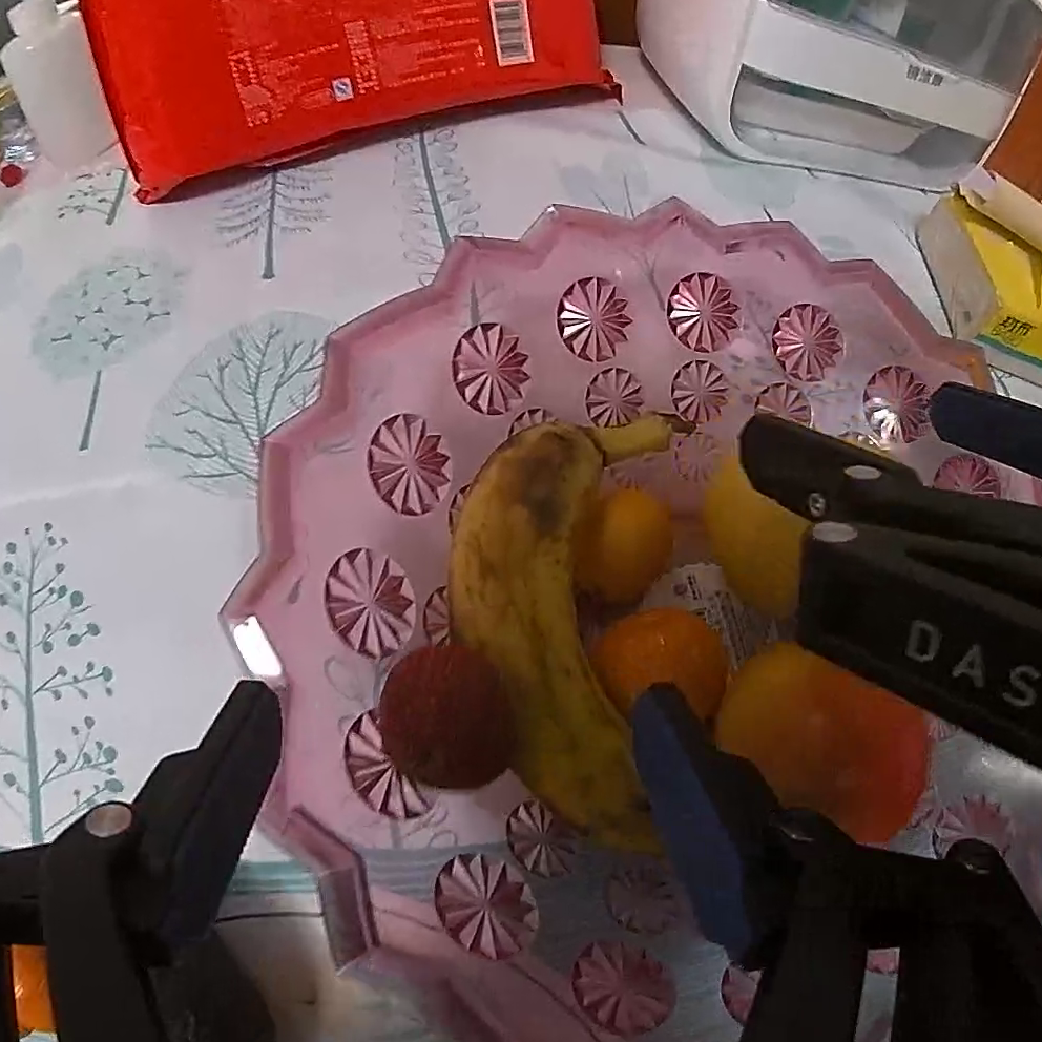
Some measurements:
Is the small red fruit located at (443, 710) more than 5.3cm wide, edge to edge?
A. No B. Yes

A

Camera-to-small red fruit located at (443, 710) range?
A. 13.5cm B. 6.3cm C. 3.0cm

A

